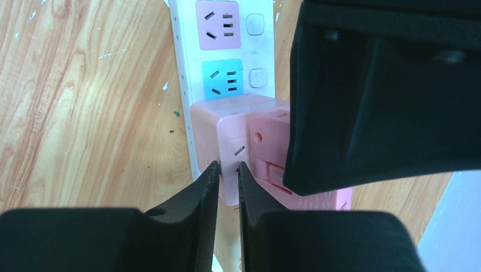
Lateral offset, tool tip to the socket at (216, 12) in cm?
Should be 1 centimeter to the left.

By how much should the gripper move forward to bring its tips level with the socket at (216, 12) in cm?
Roughly 10 centimeters ahead of the tips.

